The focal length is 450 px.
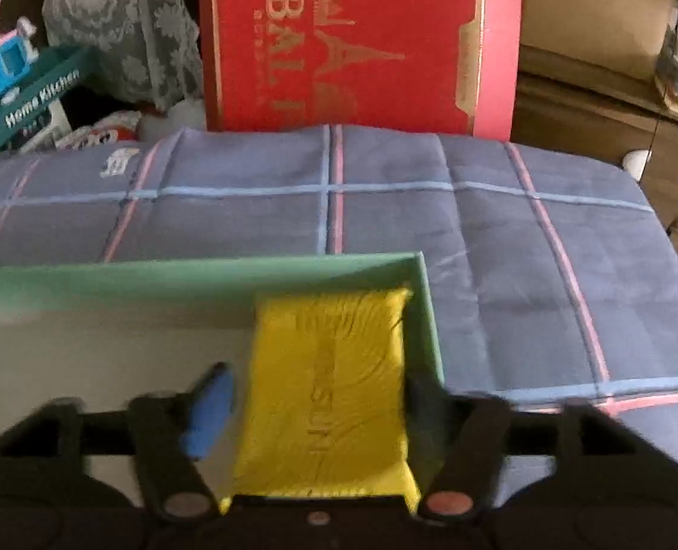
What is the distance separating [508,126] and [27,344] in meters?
0.453

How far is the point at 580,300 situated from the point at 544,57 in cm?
34.0

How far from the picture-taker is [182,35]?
2.131 ft

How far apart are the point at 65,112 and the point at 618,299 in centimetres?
98.5

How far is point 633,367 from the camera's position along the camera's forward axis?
0.212 meters

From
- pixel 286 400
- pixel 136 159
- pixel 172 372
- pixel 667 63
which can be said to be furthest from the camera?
pixel 667 63

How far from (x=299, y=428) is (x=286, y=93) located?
384 millimetres

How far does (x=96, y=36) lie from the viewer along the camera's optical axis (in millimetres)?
731

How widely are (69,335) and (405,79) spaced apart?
0.357m

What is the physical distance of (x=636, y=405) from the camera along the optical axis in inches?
7.74

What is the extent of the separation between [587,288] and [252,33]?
0.380m

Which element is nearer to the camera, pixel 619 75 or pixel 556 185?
pixel 556 185

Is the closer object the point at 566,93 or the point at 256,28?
the point at 256,28

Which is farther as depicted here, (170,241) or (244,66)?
(244,66)

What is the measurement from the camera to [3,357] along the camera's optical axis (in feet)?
0.722

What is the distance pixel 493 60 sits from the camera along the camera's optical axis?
0.369m

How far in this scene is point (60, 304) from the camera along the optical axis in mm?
224

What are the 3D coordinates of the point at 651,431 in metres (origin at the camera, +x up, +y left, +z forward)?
(-0.085, -0.170, 0.186)

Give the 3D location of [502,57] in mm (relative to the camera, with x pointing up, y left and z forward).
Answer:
(206, -159, 370)

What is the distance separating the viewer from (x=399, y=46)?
0.377 metres

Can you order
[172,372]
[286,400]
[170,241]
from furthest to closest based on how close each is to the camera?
1. [170,241]
2. [172,372]
3. [286,400]

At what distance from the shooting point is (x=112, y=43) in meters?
0.733

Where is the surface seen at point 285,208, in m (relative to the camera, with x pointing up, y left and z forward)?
(0.046, 0.036, 0.303)
